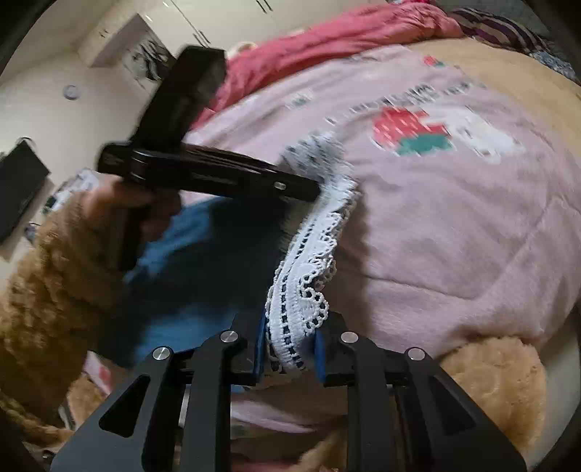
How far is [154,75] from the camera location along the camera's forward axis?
205.8 centimetres

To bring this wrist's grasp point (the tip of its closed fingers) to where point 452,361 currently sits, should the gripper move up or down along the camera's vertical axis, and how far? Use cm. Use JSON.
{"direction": "down", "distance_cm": 3.1}

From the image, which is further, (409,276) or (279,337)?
(409,276)

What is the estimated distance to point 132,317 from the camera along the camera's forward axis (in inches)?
8.13

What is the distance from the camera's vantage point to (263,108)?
16.13 inches

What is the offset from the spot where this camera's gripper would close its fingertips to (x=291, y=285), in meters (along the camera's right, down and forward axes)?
(0.000, -0.014, -0.024)

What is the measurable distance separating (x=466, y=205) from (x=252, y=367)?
0.517ft

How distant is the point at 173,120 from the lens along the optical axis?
11.2cm

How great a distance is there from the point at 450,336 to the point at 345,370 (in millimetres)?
75

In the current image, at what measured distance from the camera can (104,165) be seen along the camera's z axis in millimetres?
104

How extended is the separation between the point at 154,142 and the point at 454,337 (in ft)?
0.702

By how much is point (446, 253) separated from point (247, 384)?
127 mm

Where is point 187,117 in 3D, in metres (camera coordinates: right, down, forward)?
(-0.069, -0.084, 0.126)

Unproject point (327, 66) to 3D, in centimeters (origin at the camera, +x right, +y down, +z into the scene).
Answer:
(9.8, -43.8, 43.5)

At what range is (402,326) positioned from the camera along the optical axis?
108 millimetres

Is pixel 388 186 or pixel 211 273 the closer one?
pixel 388 186

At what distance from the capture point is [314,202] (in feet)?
0.525

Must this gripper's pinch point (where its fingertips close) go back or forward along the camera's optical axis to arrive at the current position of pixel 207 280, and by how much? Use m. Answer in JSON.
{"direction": "forward", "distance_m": 0.061}

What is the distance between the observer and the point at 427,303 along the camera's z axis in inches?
4.19

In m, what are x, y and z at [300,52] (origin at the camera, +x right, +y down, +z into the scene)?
(0.043, -0.647, 0.574)

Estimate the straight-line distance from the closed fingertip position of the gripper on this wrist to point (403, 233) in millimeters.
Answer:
85

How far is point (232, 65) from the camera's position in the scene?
2.195 feet

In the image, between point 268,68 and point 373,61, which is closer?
point 373,61

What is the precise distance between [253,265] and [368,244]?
0.090 meters

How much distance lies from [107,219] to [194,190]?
0.104 meters

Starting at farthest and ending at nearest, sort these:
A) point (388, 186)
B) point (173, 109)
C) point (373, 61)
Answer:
point (373, 61)
point (388, 186)
point (173, 109)

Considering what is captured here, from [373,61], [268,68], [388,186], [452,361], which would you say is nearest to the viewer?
[452,361]
